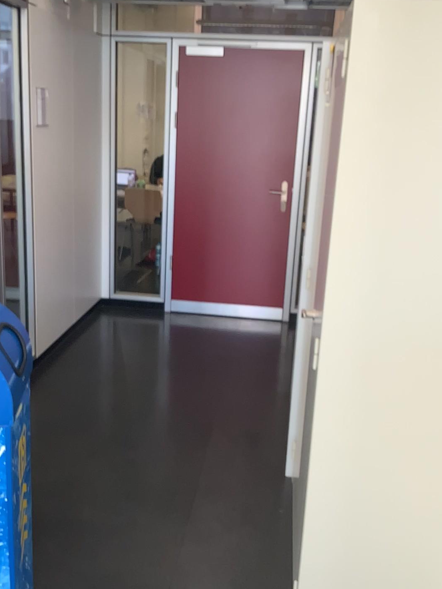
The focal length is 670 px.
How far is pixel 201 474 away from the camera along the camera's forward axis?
3086 mm

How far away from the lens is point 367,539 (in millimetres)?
2036

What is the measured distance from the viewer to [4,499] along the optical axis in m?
1.66

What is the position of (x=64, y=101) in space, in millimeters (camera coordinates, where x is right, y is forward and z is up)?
(-1042, 4444, 1281)

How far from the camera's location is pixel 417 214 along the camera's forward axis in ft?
5.85

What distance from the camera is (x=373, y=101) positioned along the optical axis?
1718 millimetres

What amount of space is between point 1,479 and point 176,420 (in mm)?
1999

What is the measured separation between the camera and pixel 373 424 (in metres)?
1.94

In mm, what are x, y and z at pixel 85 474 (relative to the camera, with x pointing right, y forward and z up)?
(-611, 3033, -811)

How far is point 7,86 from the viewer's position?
12.2 feet

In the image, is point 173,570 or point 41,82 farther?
point 41,82

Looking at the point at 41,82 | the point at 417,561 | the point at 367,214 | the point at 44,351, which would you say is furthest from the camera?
the point at 44,351

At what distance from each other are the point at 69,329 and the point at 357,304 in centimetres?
333

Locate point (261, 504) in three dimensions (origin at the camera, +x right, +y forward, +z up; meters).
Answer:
(0.17, 2.86, -0.89)

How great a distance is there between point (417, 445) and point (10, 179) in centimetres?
284

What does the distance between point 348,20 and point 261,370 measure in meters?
2.98

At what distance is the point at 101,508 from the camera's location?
2.78 m

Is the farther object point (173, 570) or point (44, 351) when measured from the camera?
point (44, 351)

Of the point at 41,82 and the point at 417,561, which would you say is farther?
the point at 41,82

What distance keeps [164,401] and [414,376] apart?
7.11 ft

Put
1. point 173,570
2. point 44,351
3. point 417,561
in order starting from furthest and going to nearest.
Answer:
1. point 44,351
2. point 173,570
3. point 417,561

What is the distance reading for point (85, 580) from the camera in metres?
2.35

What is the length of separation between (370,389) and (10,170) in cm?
272
